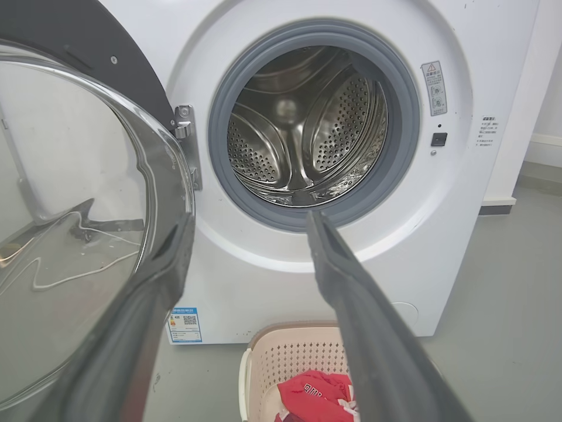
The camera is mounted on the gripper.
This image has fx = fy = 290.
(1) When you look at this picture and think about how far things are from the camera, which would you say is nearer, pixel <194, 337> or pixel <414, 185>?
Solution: pixel <414, 185>
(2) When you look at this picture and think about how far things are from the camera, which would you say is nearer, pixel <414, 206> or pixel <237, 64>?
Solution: pixel <237, 64>
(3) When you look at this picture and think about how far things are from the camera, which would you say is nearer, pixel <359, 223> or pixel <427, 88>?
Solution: pixel <427, 88>
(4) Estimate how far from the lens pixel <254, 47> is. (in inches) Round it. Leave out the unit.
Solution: 16
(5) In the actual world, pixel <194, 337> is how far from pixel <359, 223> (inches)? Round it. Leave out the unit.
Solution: 18
